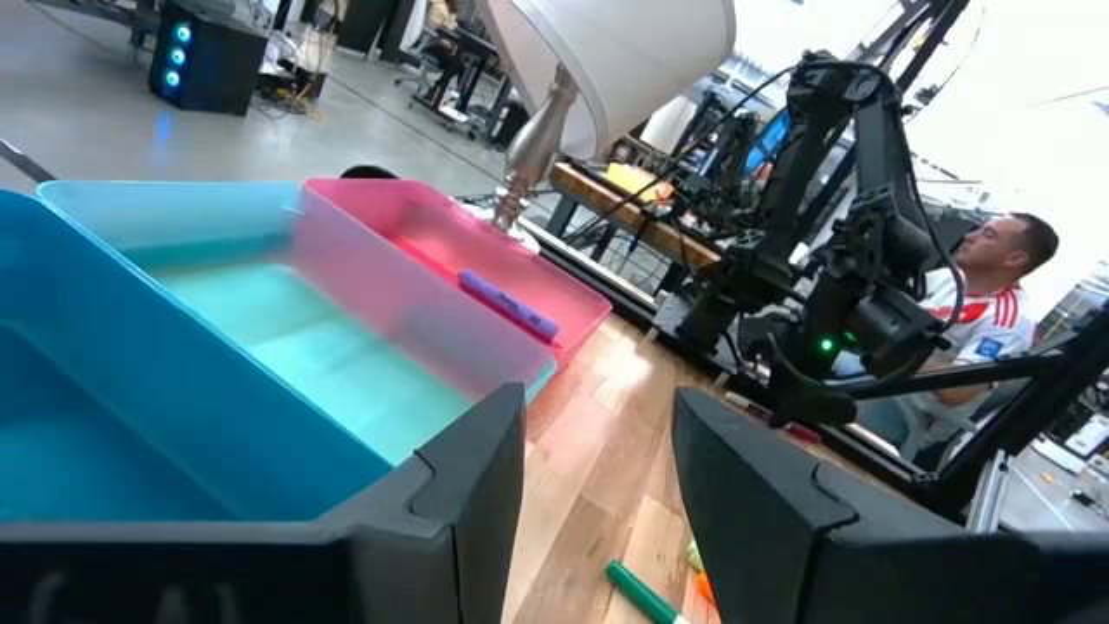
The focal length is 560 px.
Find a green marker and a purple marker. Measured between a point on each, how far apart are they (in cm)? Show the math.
Green marker: at (645, 598), depth ≈ 32.0 cm
Purple marker: at (529, 314), depth ≈ 57.4 cm
Offset in the image plane ≈ 18.2 cm
Depth offset = 57.4 − 32.0 = 25.4 cm
Distance = √(offset in the image plane² + depth offset²) = √(18.2² + 25.4²) = 31.2 cm
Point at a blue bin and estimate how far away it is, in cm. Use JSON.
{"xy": [156, 430], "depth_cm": 26.0}
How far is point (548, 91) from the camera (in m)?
0.675
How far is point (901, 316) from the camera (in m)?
0.526
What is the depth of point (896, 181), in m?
0.568
